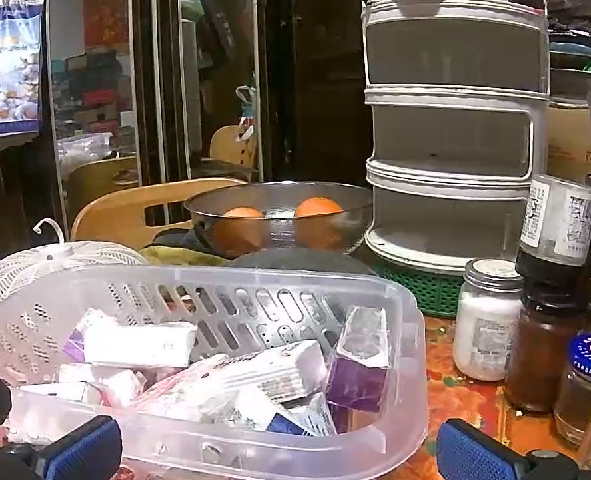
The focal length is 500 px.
Does the table at (460, 392) lie beyond 100 centimetres of the camera?
no
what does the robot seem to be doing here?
reaching toward a basket of small packages
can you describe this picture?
a clear plastic basket full of small boxes and packets sits in front of a gripper, with a metal bowl of orange fruit, a stack of round containers and some jars behind it on a table with an orange patterned cover.
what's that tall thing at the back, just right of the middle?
it's a stack of round, see-through containers with whitish rims.
